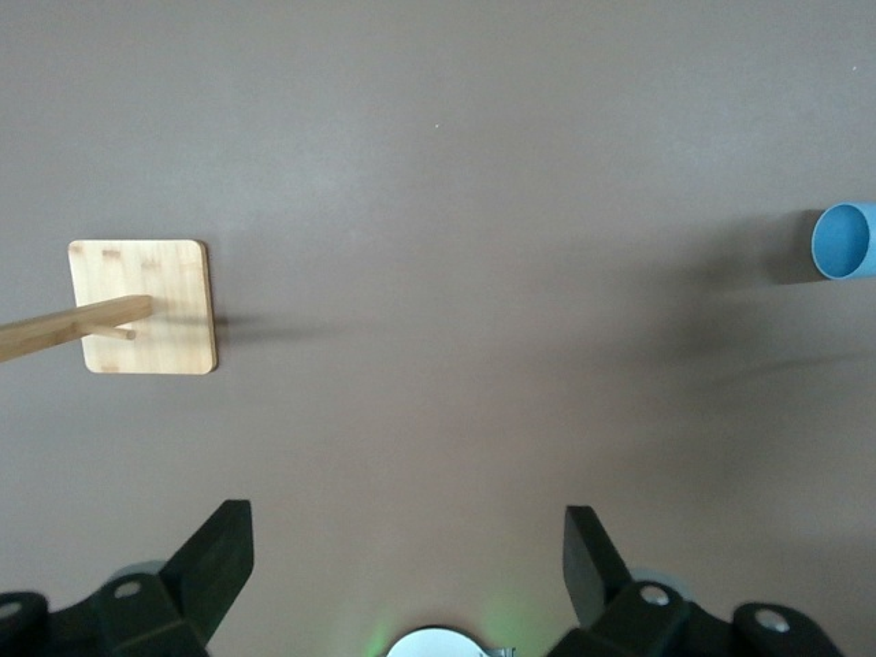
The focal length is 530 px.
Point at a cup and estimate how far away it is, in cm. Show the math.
Pixel: (843, 241)
Edges: (843, 203), (843, 278)
Span in pixels = 278 - 203 = 75 px
Real span ~ 7.8 cm
Distance = focal length * real span / span in pixels = 530 * 7.8 / 75 = 55.1 cm
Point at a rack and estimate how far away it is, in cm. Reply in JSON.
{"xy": [143, 305], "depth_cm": 60.2}
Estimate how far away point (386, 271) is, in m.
0.61
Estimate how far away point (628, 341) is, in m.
0.61
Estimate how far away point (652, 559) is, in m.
0.67
